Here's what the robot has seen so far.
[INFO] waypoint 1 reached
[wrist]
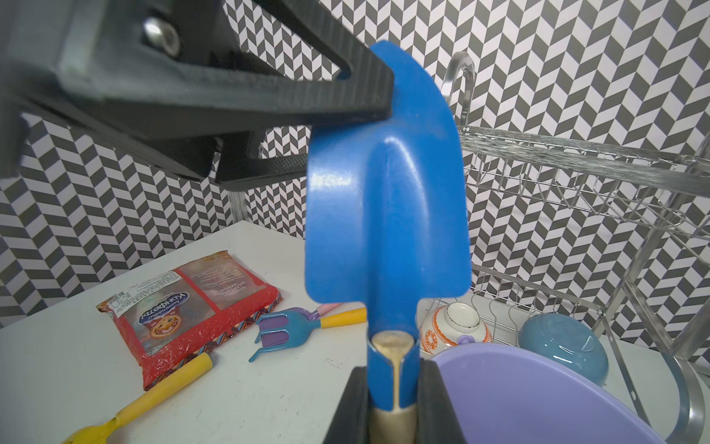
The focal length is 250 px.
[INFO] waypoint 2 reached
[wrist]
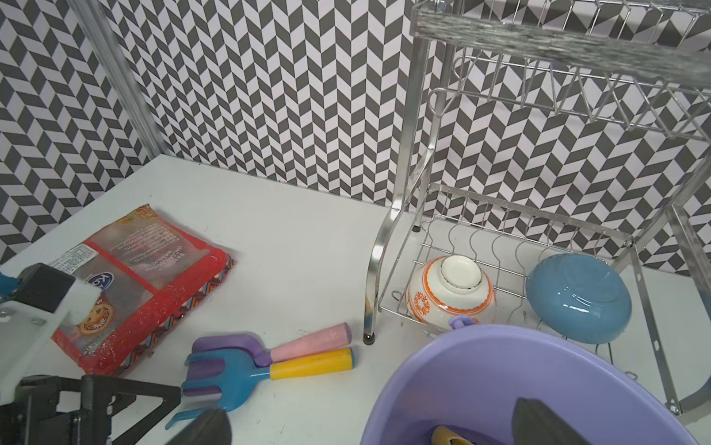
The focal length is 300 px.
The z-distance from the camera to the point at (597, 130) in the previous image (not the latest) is 40.5 cm.
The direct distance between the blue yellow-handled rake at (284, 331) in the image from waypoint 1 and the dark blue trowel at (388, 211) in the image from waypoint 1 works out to 40.7 cm.
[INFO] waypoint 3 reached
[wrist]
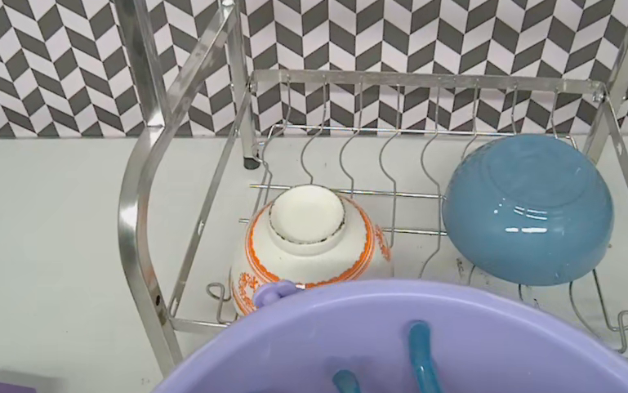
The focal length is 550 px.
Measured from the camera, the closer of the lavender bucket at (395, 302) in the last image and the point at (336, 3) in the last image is the lavender bucket at (395, 302) in the last image.
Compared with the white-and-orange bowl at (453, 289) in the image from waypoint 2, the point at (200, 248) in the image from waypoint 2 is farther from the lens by 13.2 cm.
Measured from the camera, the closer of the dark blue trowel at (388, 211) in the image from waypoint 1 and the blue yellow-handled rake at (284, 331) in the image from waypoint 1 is the dark blue trowel.
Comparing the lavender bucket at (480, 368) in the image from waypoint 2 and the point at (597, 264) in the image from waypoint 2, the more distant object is the point at (597, 264) in the image from waypoint 2.
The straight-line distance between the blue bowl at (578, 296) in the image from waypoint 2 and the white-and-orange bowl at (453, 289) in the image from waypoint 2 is 14.9 cm.
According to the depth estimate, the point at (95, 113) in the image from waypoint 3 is 57.9 cm from the camera.
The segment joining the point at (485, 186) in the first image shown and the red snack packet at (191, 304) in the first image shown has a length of 58.2 cm.
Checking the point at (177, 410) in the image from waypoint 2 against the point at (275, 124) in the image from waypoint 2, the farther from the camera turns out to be the point at (275, 124) in the image from waypoint 2.
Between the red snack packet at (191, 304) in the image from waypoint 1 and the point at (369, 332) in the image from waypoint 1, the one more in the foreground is the point at (369, 332) in the image from waypoint 1.
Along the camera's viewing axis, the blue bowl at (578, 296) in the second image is 34.1 cm out.
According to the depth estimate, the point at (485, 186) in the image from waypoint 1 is 50.4 cm from the camera.
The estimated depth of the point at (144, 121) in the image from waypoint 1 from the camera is 6.2 cm.
